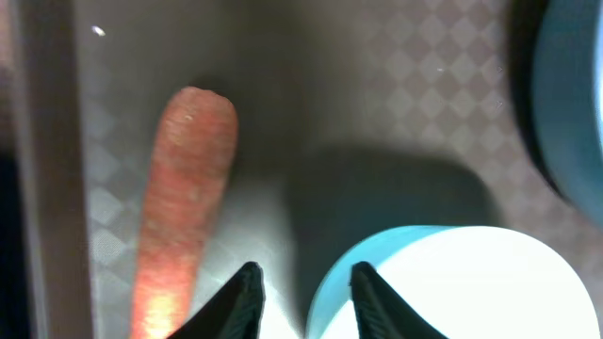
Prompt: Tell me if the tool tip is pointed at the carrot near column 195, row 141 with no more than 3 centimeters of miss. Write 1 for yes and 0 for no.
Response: 0

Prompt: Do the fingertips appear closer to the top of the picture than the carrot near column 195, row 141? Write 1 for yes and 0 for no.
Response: 0

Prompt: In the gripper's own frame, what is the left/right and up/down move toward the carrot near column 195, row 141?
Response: left 36 millimeters and up 35 millimeters

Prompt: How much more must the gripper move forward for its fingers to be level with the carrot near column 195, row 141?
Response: 26 millimeters

